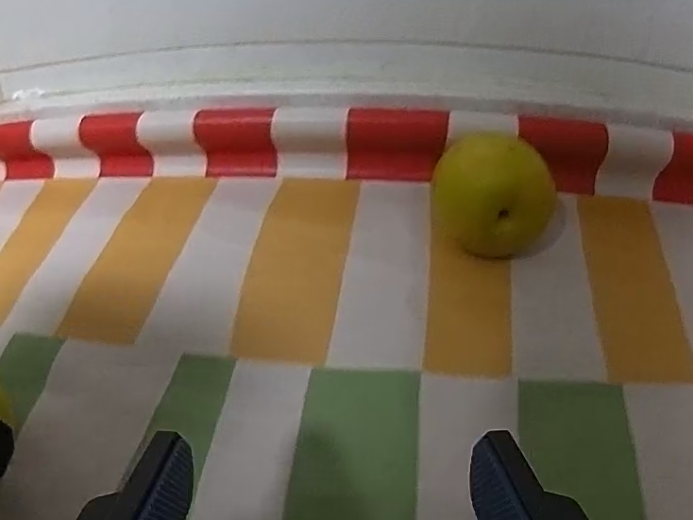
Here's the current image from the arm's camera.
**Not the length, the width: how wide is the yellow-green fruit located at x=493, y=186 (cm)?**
4.8 cm

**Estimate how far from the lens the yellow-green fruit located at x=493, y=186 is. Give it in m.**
0.204 m

